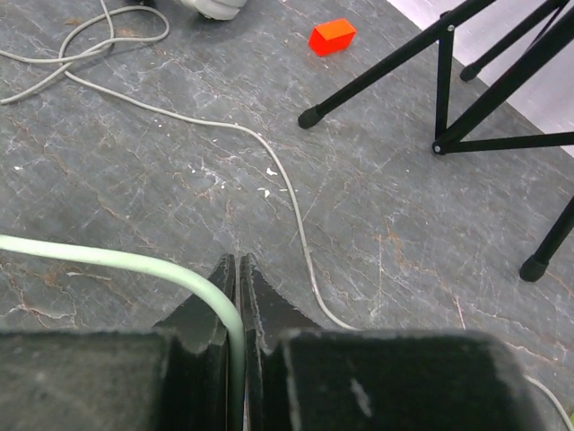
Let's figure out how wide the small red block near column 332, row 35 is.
About 1.4 in
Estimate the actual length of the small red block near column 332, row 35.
About 2.3 in
